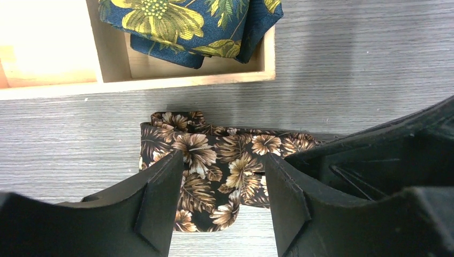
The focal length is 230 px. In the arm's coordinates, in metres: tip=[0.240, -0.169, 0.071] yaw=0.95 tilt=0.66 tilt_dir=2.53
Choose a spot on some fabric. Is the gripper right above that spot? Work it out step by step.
Fabric: at (224, 151)
Spot straight below the gripper: (222, 157)
Offset right in the picture ≈ 0.002 m
Offset up in the picture ≈ 0.005 m
Picture right, in the arm's axes = (cos(yaw), sin(yaw)) = (cos(0.95), sin(0.95)) = (0.582, 0.813)
Picture up, in the arm's axes = (-sin(yaw), cos(yaw)) = (-0.813, 0.582)
Move = offset right · picture right + offset up · picture up = 0.002 · (0.582, 0.813) + 0.005 · (-0.813, 0.582) = (-0.003, 0.005) m
New position = tip + move = (0.240, -0.169) + (-0.003, 0.005) = (0.237, -0.164) m
Distance to move = √((-0.003)² + 0.005²) = 0.006 m
Lined up (within 0.02 m)? 0.006 < 0.02, so yes
